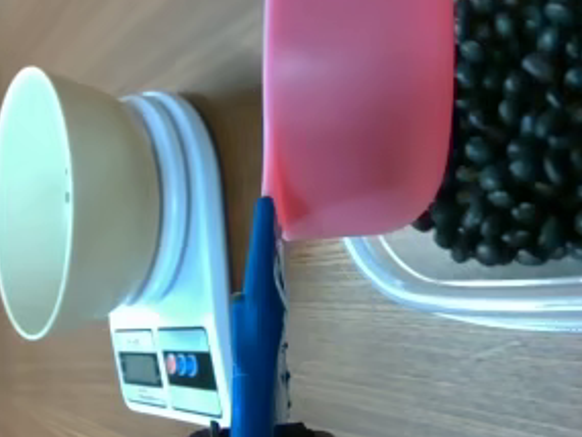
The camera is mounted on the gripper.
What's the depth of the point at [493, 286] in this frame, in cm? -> Approx. 18.6 cm.
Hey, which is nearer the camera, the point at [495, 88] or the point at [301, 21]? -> The point at [301, 21].
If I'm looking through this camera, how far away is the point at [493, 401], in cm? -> Approx. 26.1 cm.
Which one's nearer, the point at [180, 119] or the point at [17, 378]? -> The point at [180, 119].
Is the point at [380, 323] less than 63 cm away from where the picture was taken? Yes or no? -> Yes.
